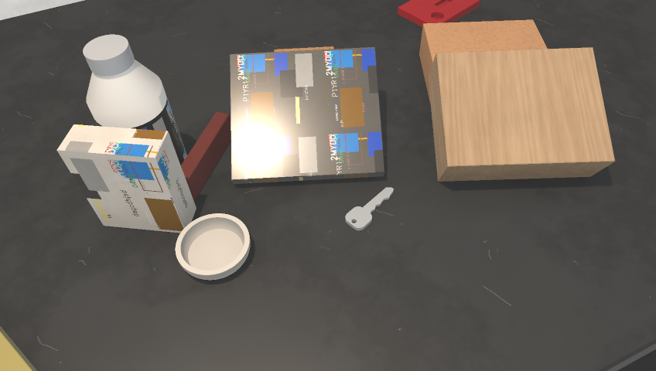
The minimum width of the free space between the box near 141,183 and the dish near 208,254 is 0.5 centimeters.
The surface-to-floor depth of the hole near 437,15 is 0.6 centimeters.
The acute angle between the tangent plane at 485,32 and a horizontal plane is 0 deg.
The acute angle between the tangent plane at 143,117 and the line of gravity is 0 deg.
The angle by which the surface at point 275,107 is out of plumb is 62 deg.
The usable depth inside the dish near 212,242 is 1.1 centimeters.
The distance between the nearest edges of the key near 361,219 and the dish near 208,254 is 7.5 centimeters.
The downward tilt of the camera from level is 50 deg.
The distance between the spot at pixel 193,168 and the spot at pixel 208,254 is 7.2 centimeters.
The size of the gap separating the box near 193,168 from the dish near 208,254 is 3.1 centimeters.
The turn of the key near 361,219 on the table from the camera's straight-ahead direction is 47 deg.
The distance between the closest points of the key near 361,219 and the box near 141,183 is 12.1 centimeters.
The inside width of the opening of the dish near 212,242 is 4.6 centimeters.
